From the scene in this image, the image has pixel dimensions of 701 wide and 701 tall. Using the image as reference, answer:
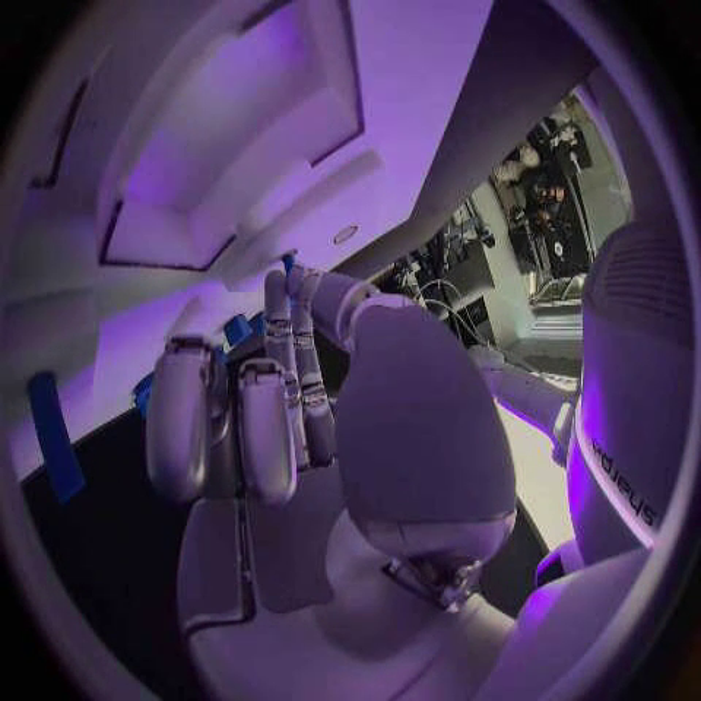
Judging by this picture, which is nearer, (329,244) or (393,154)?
(393,154)

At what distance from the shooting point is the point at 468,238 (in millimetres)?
1292

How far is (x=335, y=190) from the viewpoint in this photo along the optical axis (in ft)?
0.29

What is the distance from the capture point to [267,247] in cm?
10.5

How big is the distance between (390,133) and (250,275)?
0.360ft

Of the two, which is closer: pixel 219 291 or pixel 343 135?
pixel 343 135

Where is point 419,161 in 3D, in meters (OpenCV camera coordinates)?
(0.053, -0.107, 0.108)

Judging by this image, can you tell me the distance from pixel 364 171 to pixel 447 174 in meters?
0.13

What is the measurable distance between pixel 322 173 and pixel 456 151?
128mm

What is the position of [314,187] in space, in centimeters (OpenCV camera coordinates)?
(-1.5, -6.6, 8.5)

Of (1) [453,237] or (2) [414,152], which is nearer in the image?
(2) [414,152]

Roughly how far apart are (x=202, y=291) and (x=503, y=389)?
558 mm

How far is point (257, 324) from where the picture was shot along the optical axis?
0.20 m

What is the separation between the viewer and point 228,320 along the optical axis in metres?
0.16

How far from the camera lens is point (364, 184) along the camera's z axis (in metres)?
0.10

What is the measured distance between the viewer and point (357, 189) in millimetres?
101

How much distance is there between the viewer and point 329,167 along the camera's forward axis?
3.03 inches

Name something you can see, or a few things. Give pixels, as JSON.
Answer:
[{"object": "board", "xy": [249, 132]}, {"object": "blue strip", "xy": [54, 440]}]
